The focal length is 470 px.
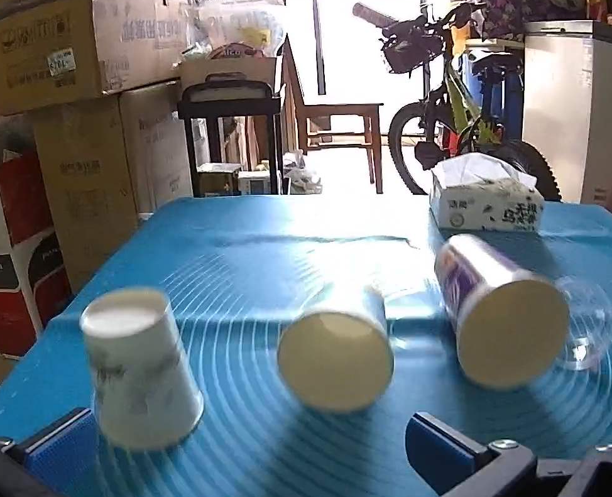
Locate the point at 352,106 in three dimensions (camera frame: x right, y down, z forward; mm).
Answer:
(205, -603, 1926)

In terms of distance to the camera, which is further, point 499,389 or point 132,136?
point 132,136

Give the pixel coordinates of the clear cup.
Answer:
[584, 325]

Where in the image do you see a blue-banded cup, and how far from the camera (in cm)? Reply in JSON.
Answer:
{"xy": [336, 356], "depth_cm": 25.8}

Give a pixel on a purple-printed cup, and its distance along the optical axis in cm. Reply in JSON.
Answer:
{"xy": [500, 318], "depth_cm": 27.0}

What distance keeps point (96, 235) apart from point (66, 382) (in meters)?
0.707

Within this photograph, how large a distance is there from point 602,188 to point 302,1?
2.245 metres

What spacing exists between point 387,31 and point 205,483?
56.59 inches

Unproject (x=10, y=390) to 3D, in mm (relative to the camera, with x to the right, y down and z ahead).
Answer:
(-221, 102, 290)

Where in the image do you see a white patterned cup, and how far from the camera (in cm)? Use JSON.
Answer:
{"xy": [138, 373], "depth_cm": 23.0}

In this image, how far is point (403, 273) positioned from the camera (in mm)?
441

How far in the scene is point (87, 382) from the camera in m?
0.302

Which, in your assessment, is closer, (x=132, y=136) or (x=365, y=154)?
(x=132, y=136)

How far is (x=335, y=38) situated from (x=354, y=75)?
278 mm

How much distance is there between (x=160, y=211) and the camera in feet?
2.098

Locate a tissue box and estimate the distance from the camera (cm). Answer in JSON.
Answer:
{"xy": [486, 203], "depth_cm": 52.5}

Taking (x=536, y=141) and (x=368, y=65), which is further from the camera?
(x=368, y=65)

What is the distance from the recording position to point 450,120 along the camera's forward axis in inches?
59.52

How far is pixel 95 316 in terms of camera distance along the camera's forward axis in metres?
0.238

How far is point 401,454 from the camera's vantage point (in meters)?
0.243

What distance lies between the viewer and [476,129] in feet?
3.758

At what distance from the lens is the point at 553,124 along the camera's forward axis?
60.32 inches
